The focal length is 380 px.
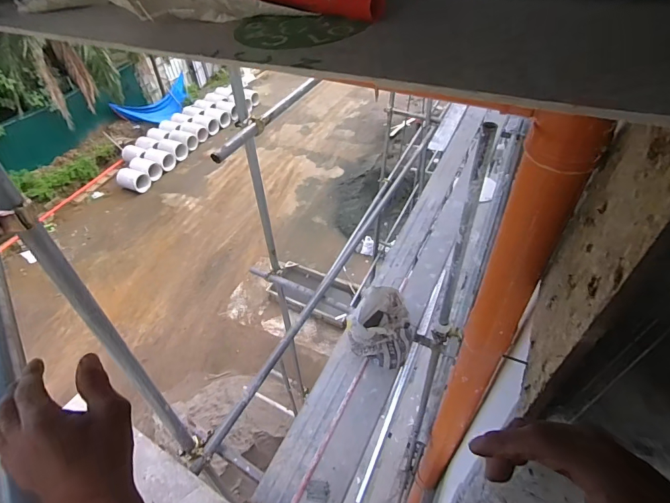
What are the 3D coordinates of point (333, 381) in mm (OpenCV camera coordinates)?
(-6, 580, 1731)

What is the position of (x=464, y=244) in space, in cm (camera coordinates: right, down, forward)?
(52.4, -3.1, 153.9)

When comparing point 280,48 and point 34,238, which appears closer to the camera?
point 280,48

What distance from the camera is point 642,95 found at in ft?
0.840

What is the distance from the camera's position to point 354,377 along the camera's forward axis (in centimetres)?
174.4

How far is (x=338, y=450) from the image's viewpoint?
1.531 meters

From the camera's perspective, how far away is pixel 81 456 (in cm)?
31.9

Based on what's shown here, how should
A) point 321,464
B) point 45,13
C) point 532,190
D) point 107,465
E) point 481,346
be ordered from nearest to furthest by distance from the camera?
1. point 107,465
2. point 45,13
3. point 532,190
4. point 481,346
5. point 321,464

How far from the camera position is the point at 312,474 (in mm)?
1473

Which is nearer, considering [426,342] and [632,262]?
[632,262]

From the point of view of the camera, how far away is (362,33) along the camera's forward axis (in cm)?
38.9

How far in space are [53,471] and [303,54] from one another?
1.363ft

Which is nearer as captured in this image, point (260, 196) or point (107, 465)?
point (107, 465)

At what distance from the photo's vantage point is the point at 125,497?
0.328 metres

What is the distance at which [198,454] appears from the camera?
153.1 cm

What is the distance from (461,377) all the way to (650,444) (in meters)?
0.641

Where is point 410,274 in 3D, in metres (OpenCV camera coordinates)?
(0.419, 0.124, 2.105)

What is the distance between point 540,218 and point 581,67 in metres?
0.456

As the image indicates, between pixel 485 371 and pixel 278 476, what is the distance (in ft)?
3.075

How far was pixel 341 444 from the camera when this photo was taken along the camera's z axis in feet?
5.078

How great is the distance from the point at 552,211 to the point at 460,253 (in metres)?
0.904

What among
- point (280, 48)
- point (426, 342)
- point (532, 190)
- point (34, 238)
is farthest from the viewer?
point (426, 342)

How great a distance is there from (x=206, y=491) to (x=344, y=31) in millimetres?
1453
